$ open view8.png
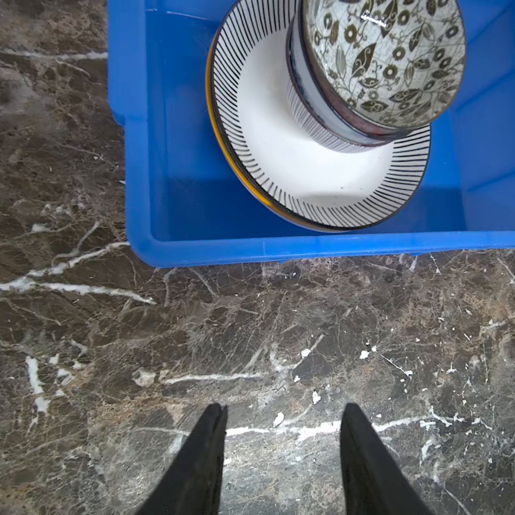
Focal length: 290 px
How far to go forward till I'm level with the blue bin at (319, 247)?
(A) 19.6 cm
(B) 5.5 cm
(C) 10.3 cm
C
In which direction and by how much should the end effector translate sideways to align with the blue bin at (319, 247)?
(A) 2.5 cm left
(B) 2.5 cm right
B
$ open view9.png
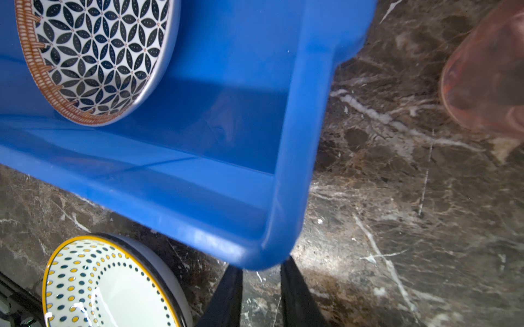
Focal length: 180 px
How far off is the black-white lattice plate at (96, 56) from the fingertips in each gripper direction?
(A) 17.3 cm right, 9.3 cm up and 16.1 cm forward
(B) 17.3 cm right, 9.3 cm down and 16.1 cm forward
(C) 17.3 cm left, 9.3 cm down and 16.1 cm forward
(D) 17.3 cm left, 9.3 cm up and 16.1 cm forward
D
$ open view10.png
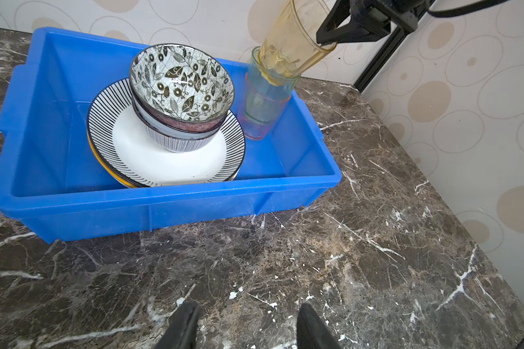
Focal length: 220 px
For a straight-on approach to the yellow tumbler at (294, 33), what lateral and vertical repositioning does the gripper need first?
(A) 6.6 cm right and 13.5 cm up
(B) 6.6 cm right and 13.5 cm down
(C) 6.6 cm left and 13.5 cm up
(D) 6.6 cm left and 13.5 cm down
A
